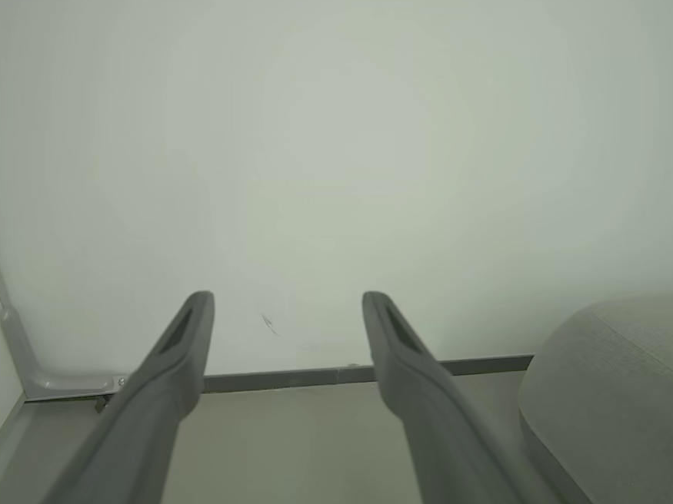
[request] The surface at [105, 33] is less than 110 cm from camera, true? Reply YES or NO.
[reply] YES
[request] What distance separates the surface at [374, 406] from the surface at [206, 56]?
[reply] about 74.5 cm
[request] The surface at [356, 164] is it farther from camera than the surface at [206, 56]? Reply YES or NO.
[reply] YES
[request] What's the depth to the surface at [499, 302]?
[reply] about 88.9 cm
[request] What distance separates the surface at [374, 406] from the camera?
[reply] about 82.7 cm
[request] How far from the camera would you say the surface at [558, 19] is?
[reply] about 64.3 cm
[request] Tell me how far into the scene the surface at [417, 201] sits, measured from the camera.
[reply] about 73.5 cm
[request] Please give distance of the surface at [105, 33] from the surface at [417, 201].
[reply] about 58.3 cm
